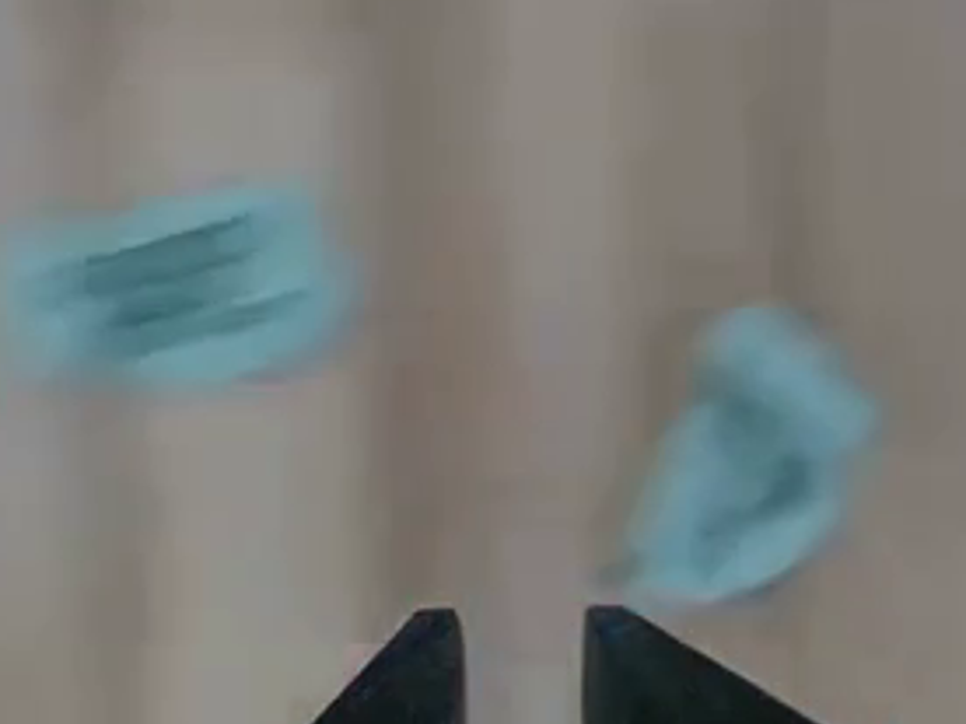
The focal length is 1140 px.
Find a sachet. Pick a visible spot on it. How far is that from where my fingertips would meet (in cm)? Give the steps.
Where the fingertips would meet: at (513, 643), depth ≈ 11.0 cm
Sachet: at (750, 452), depth ≈ 19.1 cm
Forward = object depth - fingertip depth = 19.1 - 11.0 = 8.1 cm
Right of the fingertips ≈ 4.7 cm
Down from the fingertips ≈ -1.8 cm
Distance = √(forward² + right² + down²) = √(8.1² + 4.7² + (-1.8)²) = 9.5 cm
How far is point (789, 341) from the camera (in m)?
0.189
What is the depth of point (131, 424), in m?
0.190
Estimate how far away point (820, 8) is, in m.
0.184
